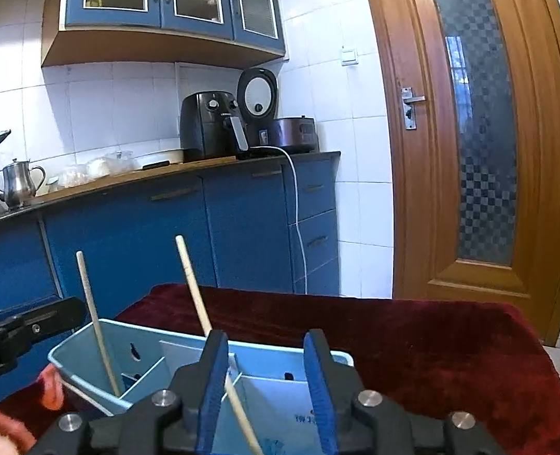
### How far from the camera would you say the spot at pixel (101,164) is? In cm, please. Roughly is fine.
roughly 91 cm

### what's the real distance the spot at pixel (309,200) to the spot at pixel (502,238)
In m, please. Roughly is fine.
roughly 0.84 m

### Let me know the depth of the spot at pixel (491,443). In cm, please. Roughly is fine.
roughly 5 cm

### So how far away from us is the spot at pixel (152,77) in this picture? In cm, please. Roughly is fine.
roughly 123 cm

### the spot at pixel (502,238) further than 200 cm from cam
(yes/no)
no

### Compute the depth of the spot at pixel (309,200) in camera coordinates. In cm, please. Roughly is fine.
roughly 134 cm

